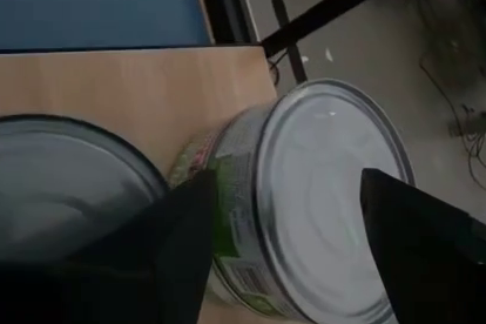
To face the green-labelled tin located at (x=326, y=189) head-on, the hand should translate 1.3 centimeters to the right and 0.9 centimeters down.
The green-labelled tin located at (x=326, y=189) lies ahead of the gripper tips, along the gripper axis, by 1.4 centimeters.
